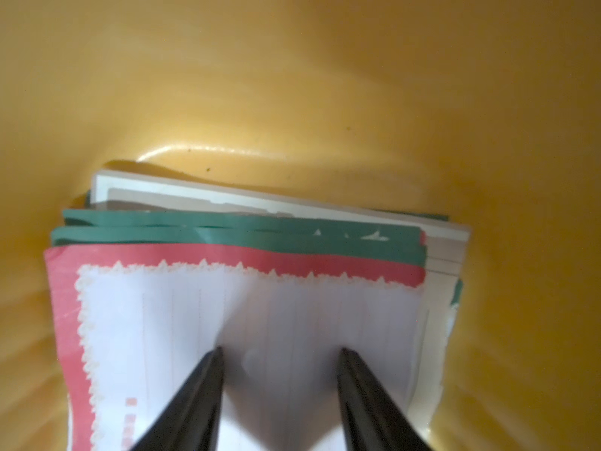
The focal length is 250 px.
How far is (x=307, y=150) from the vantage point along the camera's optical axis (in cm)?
9.0

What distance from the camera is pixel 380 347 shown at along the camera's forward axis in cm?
9.5

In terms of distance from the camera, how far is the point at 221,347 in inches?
3.30

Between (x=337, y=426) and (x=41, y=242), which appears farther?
(x=337, y=426)

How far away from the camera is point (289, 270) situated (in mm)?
85

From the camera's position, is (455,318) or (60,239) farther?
(455,318)

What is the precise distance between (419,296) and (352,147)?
5.5 centimetres

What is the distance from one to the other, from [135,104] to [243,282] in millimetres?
62

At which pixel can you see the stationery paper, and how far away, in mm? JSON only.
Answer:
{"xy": [246, 308], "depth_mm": 83}

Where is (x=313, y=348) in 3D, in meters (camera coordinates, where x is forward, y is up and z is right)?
(0.090, -0.040, 0.004)

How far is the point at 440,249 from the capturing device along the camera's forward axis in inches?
3.73

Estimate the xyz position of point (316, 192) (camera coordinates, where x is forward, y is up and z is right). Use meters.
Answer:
(0.092, 0.011, 0.006)

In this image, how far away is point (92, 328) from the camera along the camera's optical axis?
0.078 metres

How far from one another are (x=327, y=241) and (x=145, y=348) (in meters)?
0.069

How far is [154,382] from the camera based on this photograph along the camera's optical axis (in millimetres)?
83

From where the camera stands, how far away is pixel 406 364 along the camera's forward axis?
0.098 m

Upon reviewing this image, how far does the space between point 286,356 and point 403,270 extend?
4.9 cm
